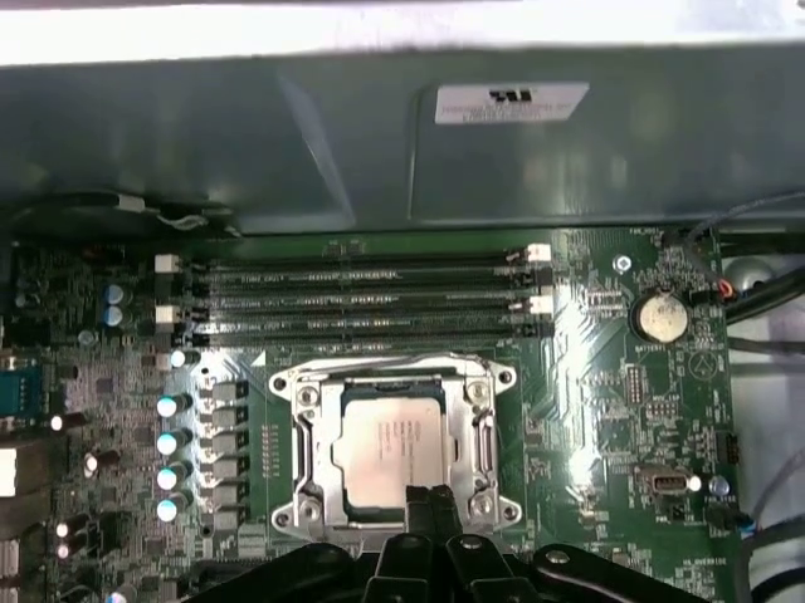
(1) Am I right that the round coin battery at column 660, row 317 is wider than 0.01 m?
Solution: yes
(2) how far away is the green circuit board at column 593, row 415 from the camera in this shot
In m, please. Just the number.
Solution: 0.21
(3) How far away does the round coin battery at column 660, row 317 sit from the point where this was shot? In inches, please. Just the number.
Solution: 8
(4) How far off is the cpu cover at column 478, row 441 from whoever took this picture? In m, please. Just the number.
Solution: 0.20
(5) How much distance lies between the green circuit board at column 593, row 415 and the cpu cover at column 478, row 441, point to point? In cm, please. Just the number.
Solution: 5
